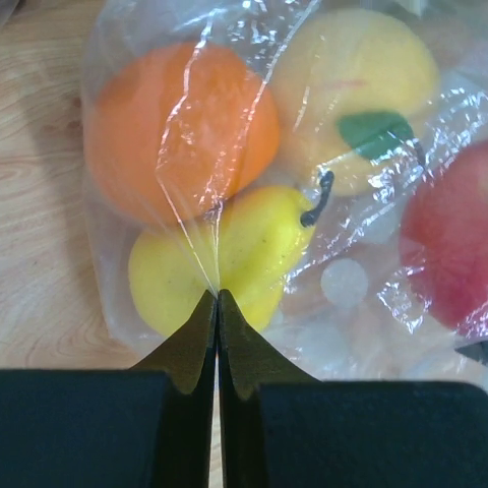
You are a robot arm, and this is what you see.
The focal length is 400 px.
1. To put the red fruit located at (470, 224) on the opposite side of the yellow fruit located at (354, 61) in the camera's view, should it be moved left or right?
Left
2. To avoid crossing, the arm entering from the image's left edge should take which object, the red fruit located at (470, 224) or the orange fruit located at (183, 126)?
The orange fruit
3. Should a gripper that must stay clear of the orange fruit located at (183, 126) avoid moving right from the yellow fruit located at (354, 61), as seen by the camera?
No
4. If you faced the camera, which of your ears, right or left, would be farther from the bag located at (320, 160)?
Right
